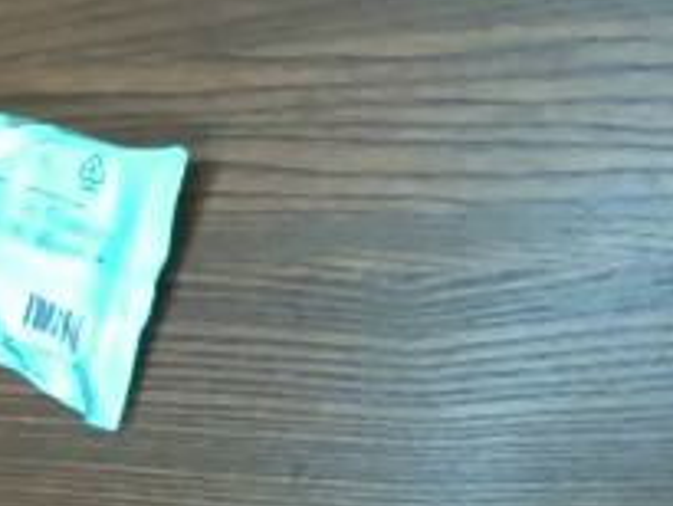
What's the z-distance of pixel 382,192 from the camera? ~32.2 cm
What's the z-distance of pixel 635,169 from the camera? ~30.0 cm
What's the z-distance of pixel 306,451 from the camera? ~32.0 cm
